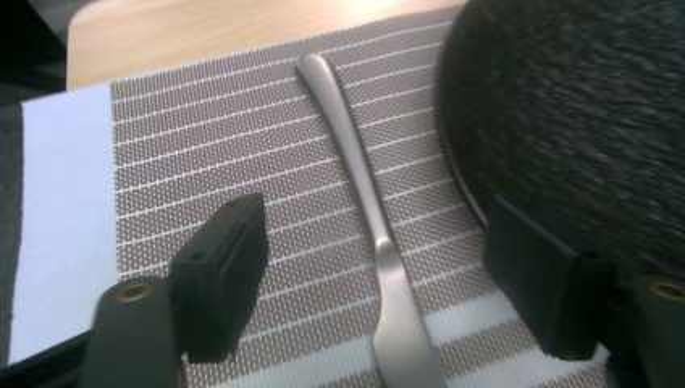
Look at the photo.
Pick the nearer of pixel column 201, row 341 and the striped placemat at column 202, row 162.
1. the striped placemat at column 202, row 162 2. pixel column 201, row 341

2

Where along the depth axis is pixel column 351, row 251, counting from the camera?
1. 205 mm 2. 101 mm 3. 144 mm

3

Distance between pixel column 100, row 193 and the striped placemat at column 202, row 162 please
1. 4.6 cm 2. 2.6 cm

1

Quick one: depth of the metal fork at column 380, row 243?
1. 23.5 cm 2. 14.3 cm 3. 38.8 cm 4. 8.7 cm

2

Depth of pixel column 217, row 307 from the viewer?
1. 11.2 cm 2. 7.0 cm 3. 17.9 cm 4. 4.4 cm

2

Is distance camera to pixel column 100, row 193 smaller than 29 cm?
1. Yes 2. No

1

